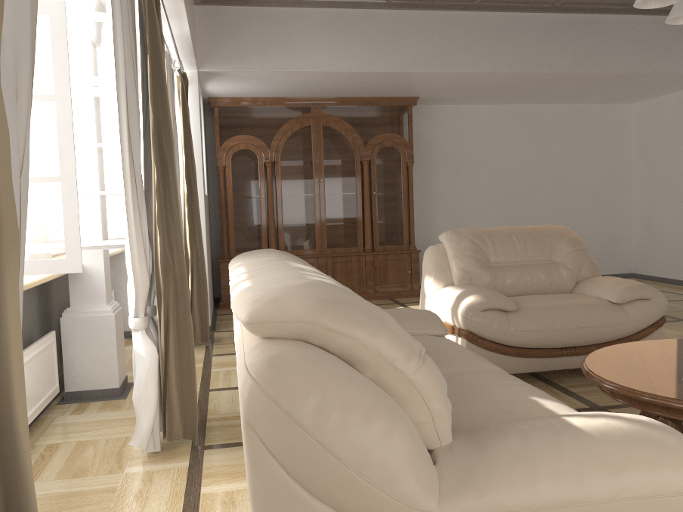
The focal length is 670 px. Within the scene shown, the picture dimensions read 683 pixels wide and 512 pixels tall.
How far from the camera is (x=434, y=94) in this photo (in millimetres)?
7464

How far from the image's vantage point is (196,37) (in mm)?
5827

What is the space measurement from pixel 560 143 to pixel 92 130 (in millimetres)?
6395

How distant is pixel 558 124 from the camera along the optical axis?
28.1 ft

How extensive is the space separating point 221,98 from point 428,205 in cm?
282

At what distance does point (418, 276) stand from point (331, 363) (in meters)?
6.44

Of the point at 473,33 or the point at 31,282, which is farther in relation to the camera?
the point at 473,33

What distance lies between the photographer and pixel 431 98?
7780 millimetres

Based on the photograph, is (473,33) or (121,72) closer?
(121,72)

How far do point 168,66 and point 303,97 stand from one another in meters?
2.82

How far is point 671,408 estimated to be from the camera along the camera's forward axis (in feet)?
7.47

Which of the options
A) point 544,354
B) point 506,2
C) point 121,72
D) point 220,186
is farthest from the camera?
point 220,186

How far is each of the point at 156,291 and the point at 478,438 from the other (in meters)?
2.12

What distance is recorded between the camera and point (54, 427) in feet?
11.3

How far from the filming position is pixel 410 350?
146cm

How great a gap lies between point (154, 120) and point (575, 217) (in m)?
6.93

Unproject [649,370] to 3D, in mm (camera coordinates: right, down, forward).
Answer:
(1207, 449, 2599)

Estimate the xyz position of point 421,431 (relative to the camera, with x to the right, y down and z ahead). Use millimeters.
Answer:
(175, 382, 1452)

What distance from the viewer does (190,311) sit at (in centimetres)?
305

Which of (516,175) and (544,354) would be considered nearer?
(544,354)

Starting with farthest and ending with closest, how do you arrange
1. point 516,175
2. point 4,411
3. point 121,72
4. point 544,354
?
point 516,175 → point 544,354 → point 121,72 → point 4,411

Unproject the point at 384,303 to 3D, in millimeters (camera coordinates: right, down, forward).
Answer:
(481, 522, 7400)

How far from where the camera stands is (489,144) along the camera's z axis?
8.44 metres
